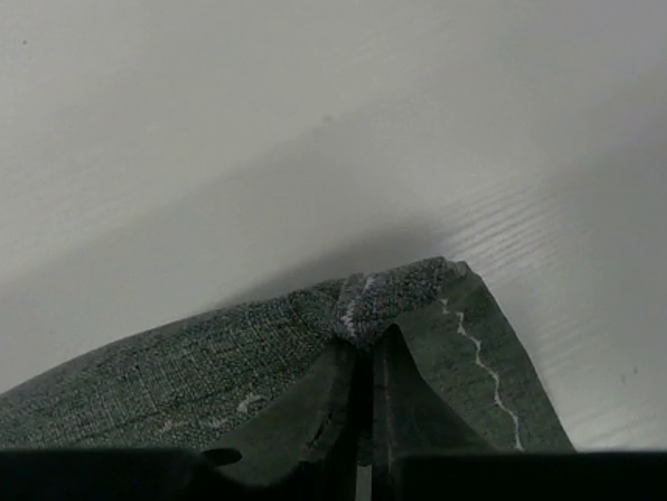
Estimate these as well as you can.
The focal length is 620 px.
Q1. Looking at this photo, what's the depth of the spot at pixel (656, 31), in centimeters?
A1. 27.0 cm

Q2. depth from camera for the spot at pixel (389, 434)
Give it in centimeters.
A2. 8.2 cm

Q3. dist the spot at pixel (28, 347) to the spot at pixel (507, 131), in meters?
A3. 0.244 m

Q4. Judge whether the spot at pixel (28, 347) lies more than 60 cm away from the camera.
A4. no

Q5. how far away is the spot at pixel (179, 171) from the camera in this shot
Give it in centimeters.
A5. 29.3 cm

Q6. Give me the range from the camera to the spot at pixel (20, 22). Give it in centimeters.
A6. 30.5 cm

